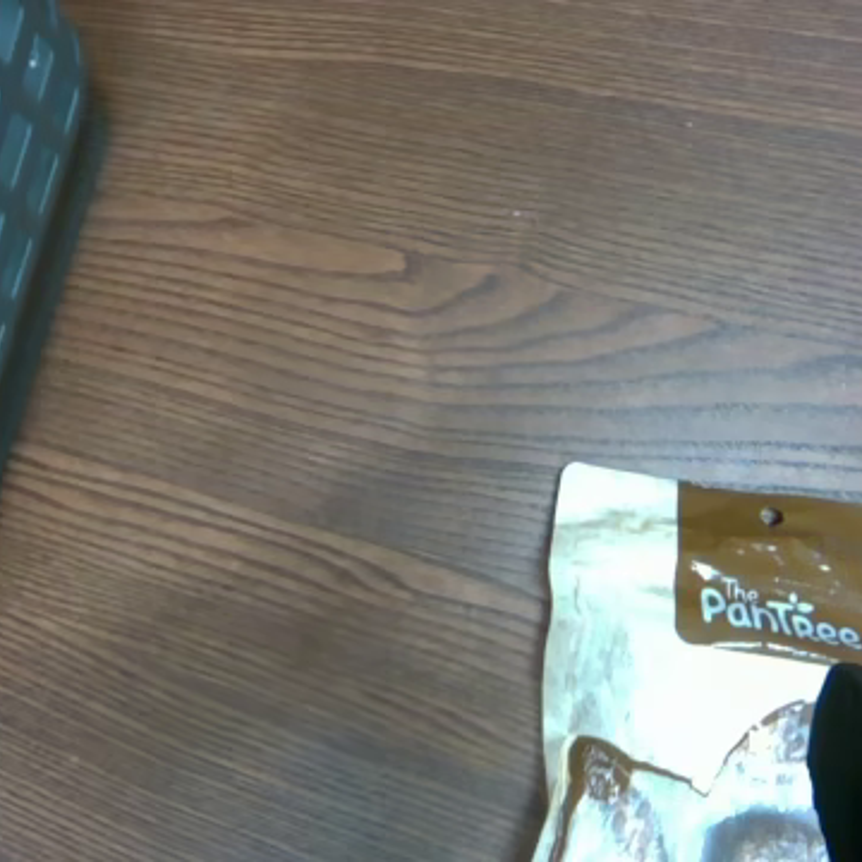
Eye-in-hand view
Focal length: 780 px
gap fingertips the tan snack bag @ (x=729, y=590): 22.5 cm
